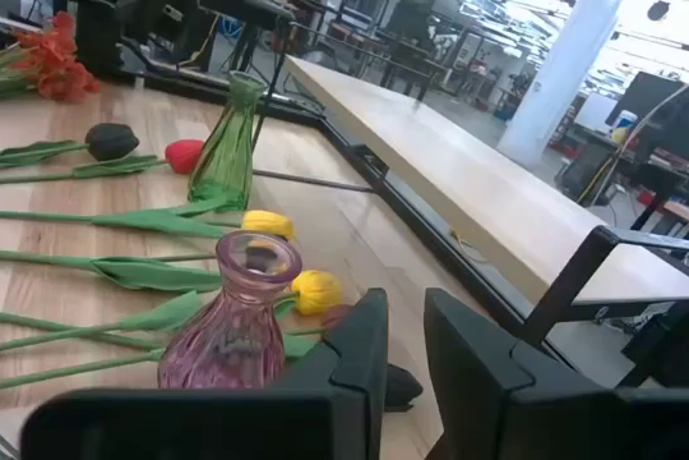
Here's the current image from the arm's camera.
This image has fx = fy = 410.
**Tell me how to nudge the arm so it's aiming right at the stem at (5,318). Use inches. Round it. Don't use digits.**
Left eight inches, down three inches.

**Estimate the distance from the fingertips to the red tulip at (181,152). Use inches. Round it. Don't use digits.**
Sixteen inches.

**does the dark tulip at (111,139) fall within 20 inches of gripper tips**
Yep.

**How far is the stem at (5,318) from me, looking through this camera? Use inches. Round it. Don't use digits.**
Nine inches.

